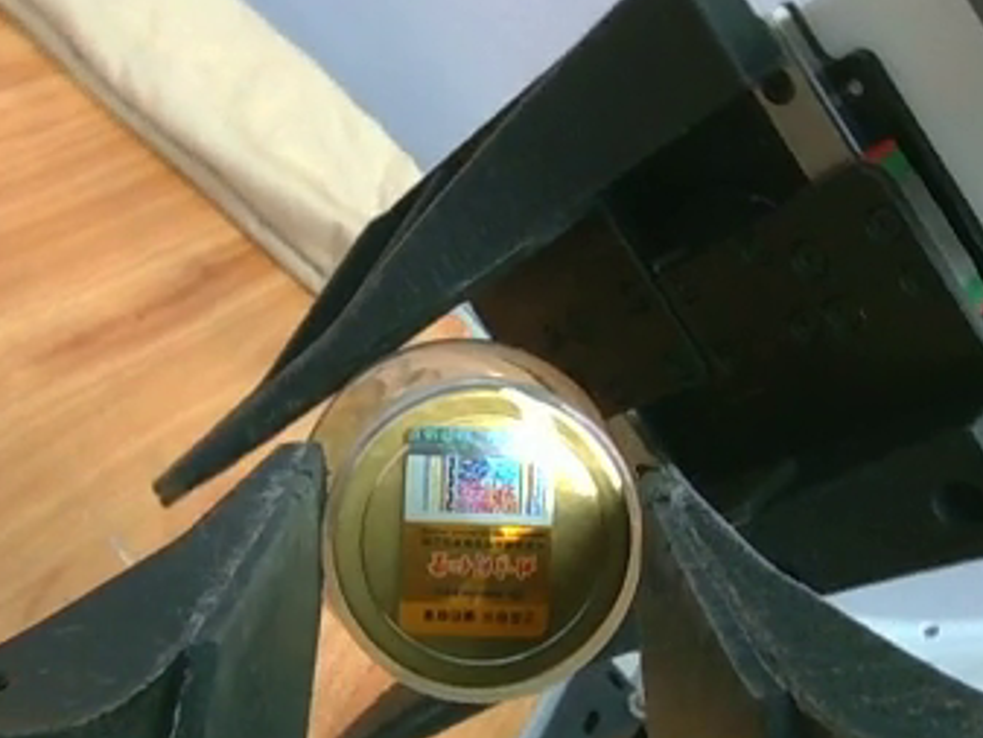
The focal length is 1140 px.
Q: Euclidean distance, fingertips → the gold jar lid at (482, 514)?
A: 1.2 centimetres
